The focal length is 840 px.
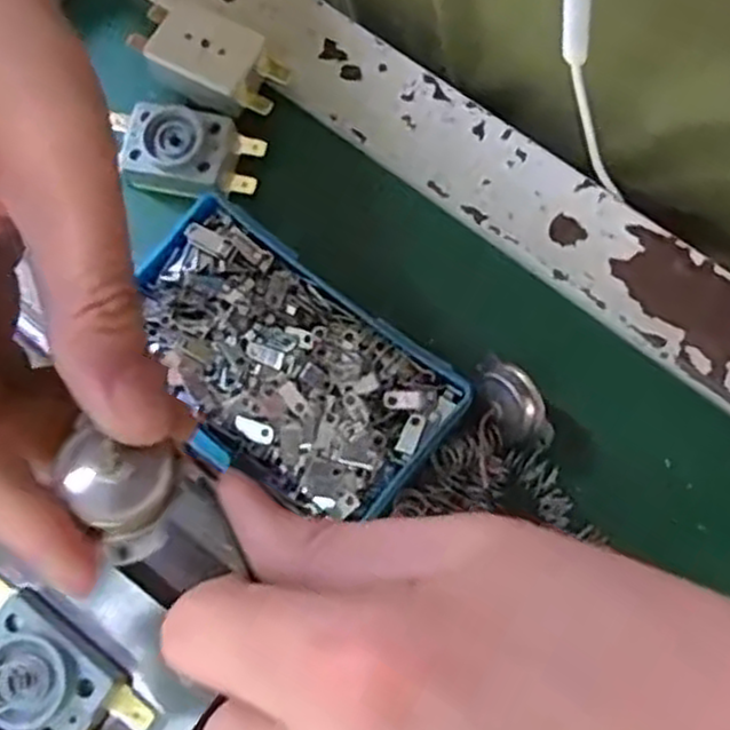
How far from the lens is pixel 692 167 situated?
1.012 ft

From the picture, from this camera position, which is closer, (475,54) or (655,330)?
(655,330)

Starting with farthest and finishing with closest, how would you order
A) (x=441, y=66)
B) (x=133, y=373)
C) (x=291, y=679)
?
(x=441, y=66) → (x=133, y=373) → (x=291, y=679)

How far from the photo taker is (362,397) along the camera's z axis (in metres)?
0.273

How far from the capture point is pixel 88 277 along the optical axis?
165 mm

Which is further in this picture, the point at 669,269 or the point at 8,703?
the point at 669,269

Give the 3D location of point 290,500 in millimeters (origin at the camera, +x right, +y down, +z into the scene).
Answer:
(-24, 43, 267)

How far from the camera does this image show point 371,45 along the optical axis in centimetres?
31.9

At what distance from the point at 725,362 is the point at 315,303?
138 millimetres

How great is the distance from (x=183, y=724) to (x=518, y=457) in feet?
0.422

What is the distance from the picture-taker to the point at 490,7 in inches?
11.80

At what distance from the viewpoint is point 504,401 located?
271 millimetres

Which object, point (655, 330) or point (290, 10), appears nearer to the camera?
point (655, 330)

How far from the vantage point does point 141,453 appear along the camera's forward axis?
0.567 feet

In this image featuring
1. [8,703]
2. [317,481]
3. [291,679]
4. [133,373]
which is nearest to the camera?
[291,679]

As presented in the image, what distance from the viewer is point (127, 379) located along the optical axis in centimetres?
16.9

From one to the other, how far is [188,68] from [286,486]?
0.153m

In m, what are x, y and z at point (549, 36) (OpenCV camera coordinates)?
(0.065, -0.115, 0.293)

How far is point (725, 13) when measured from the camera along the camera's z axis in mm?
253

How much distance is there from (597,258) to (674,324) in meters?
0.034

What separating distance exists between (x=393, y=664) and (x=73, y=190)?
0.352 feet

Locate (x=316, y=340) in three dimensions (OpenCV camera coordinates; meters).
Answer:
(-0.016, -0.008, 0.280)

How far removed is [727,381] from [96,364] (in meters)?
0.208
